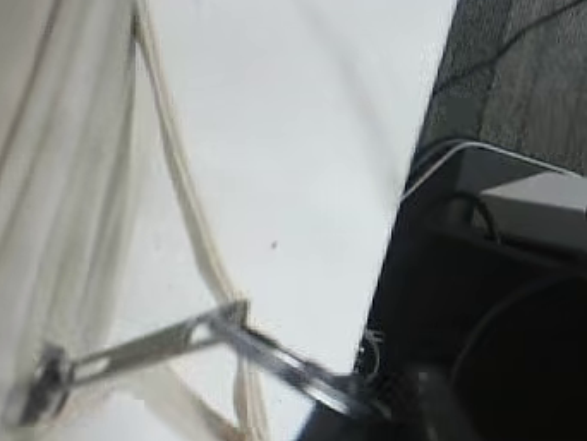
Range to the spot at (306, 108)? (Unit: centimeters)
28.2 cm
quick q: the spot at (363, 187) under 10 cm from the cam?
no
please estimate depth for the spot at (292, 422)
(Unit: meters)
0.272 m
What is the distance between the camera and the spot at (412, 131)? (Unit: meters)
0.286 m
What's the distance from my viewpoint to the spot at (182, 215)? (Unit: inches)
10.7 in
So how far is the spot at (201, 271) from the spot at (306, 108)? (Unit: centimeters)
6.4 cm
